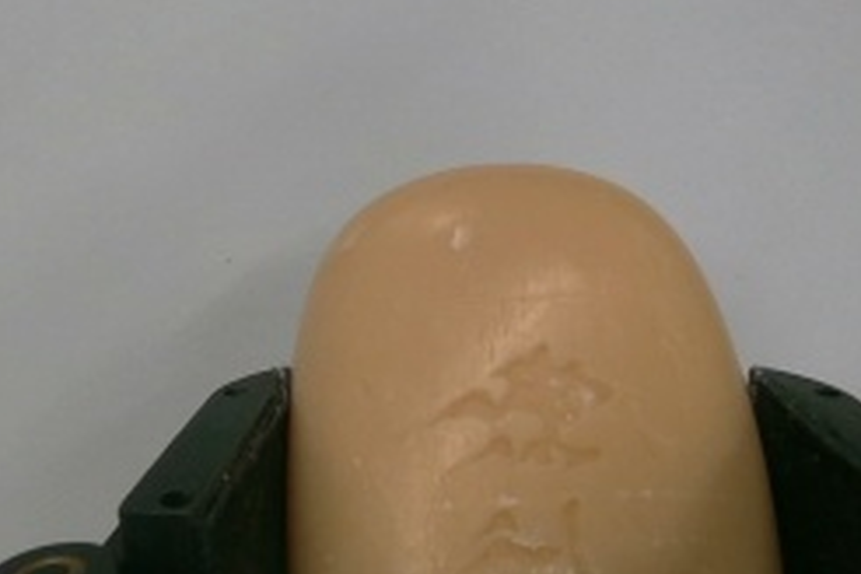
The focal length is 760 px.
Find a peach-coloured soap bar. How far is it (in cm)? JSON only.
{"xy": [537, 568], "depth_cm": 7.4}
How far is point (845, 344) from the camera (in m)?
0.15
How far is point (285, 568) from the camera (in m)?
0.09
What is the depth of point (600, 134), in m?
0.17
